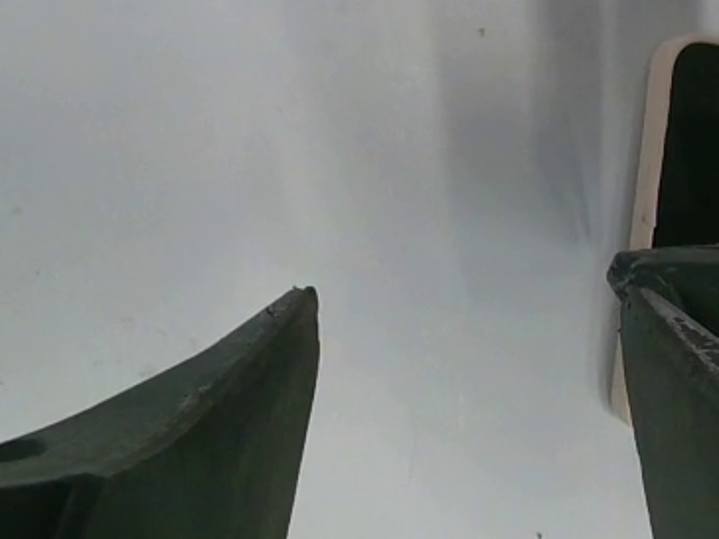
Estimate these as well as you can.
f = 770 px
The straight-line distance between the gripper tips and the beige rubbery phone case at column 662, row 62 is 16 cm.
